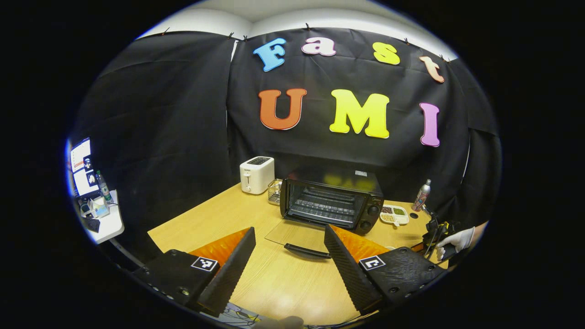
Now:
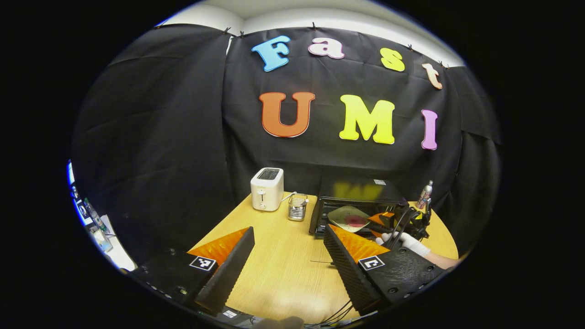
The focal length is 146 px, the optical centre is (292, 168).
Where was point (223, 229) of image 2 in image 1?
[209, 203]
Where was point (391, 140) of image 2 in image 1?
[385, 135]
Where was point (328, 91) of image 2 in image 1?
[320, 87]
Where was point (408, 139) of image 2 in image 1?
[405, 133]
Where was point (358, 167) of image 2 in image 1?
[348, 160]
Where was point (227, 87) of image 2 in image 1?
[231, 87]
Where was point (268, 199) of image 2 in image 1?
[253, 182]
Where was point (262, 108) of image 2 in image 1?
[260, 104]
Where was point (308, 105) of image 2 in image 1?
[300, 100]
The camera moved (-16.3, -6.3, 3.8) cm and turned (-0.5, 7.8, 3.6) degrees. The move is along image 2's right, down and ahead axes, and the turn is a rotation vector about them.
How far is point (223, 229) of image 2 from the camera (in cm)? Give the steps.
Match in image 1: (209, 203)
Lens distortion: too large to triangulate
Estimated depth: about 46.3 cm
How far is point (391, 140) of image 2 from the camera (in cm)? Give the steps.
Match in image 1: (385, 135)
Lens distortion: too large to triangulate
Estimated depth: about 67.6 cm
